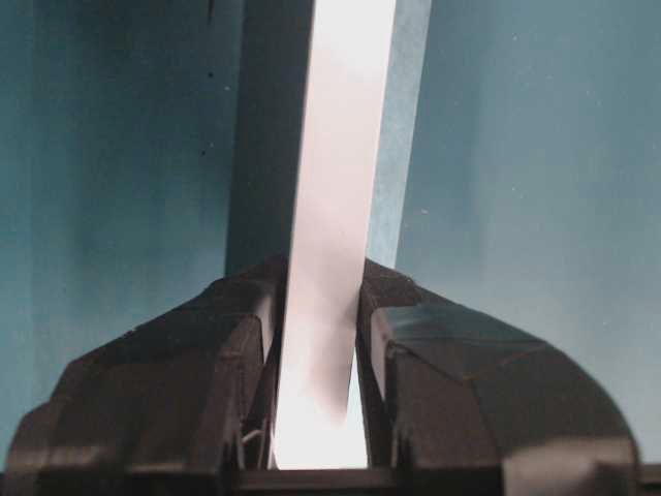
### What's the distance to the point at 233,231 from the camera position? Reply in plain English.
Its depth is about 0.157 meters.

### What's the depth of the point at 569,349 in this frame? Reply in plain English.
Approximately 0.166 meters.

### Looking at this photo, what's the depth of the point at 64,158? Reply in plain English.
About 0.150 meters.

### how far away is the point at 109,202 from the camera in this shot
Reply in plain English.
0.153 meters from the camera.

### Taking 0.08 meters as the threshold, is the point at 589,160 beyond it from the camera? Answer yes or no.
Yes.

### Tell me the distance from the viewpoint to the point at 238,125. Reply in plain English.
The depth is 0.150 meters.

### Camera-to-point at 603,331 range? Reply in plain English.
About 0.165 meters from the camera.

